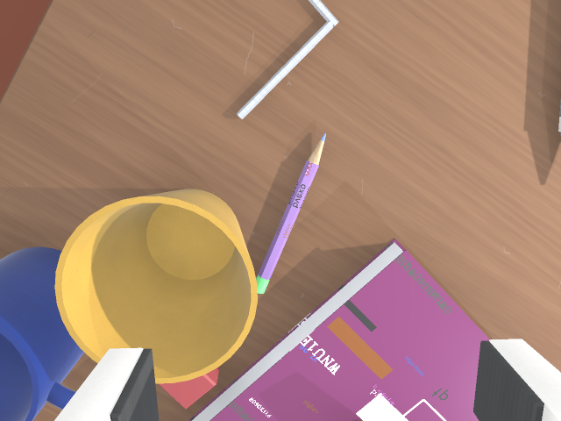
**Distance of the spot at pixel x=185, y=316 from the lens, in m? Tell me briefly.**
Looks like 0.257 m.

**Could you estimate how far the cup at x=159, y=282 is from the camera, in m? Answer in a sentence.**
That's 0.280 m.

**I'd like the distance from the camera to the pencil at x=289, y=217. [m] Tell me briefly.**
Somewhere near 0.283 m.

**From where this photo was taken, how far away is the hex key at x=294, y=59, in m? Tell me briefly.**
About 0.264 m.

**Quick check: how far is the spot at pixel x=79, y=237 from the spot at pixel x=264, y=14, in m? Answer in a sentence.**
It comes to 0.165 m.

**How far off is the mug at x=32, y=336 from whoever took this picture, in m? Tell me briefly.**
Somewhere near 0.219 m.

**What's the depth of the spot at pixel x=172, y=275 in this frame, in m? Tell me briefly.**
Maybe 0.293 m.

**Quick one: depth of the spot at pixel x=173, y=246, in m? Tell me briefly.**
0.289 m from the camera.

